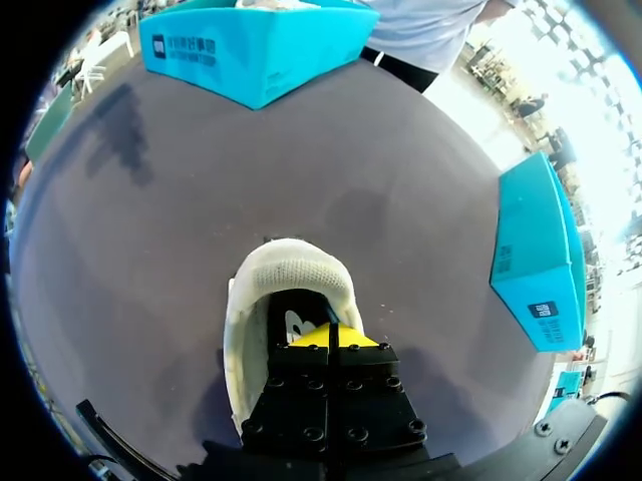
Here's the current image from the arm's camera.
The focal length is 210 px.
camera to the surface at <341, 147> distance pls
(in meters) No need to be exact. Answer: 0.23 metres
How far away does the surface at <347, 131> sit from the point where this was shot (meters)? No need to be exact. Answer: 0.24 metres
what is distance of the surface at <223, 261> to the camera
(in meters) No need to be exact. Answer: 0.16 metres
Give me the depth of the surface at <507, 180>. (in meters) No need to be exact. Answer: 0.33 metres
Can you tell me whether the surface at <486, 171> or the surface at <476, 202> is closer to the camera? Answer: the surface at <476, 202>
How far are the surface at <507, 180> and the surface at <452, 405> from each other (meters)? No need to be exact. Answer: 0.44 metres
